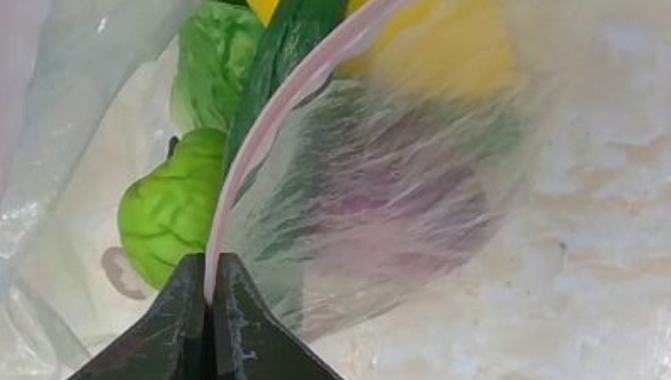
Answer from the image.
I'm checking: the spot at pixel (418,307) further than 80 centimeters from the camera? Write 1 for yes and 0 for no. 0
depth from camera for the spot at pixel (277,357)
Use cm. That's 9.3 centimeters.
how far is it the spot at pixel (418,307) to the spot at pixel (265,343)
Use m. My estimate is 0.307 meters.
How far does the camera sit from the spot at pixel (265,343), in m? That's 0.098 meters.
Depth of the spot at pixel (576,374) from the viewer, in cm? It's about 38.0 centimeters away.
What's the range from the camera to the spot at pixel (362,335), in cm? 40.2 centimeters or so.
